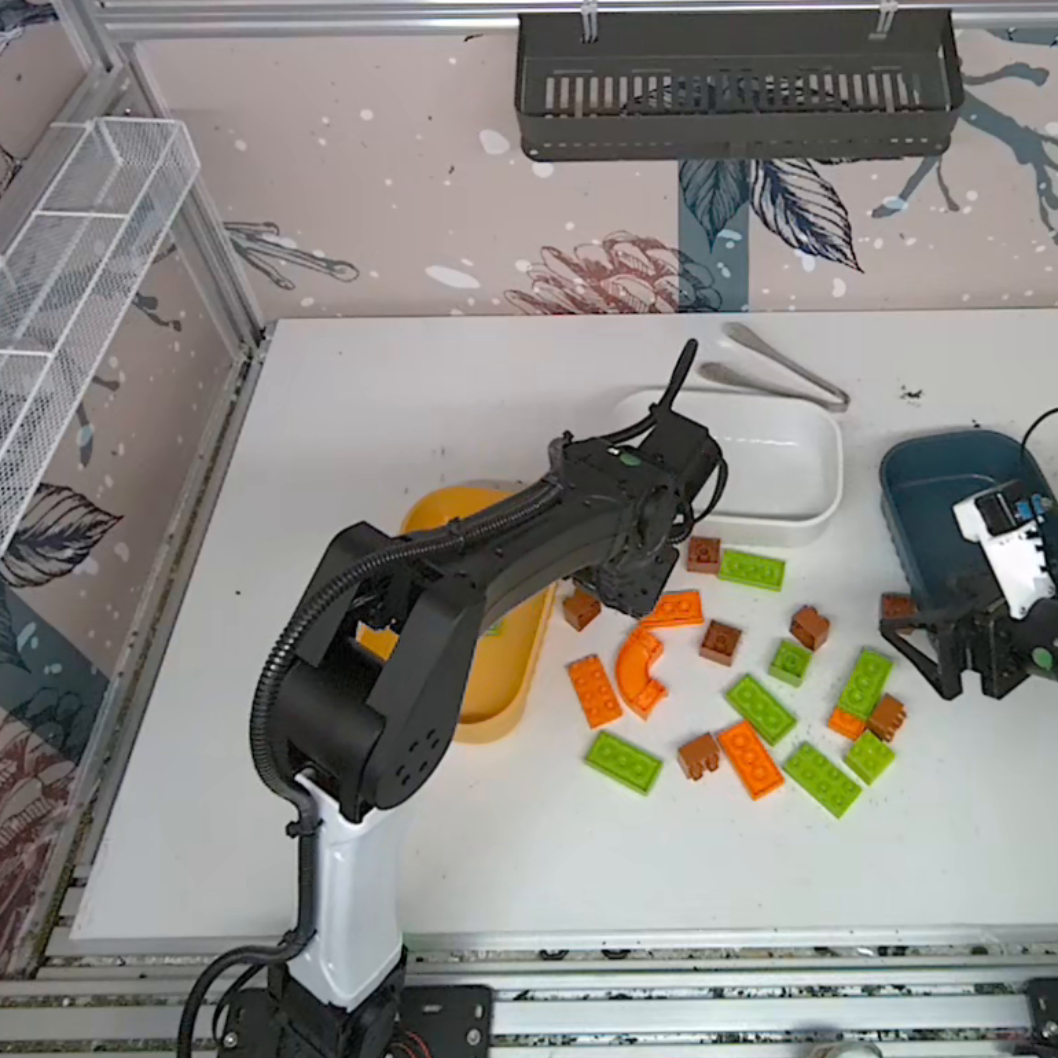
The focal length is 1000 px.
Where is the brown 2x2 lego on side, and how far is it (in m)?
(807, 627), 0.951 m
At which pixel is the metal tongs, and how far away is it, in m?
(766, 366), 1.214 m
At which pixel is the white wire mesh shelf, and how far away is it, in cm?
(17, 334), 80.6 cm
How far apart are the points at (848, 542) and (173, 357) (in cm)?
80.0
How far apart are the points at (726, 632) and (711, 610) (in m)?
0.04
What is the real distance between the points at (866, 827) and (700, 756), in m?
0.15
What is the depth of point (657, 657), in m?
0.95
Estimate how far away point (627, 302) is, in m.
1.28
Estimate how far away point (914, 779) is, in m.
0.88
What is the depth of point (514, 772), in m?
0.89
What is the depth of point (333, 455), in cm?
112.6
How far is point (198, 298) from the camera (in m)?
1.22
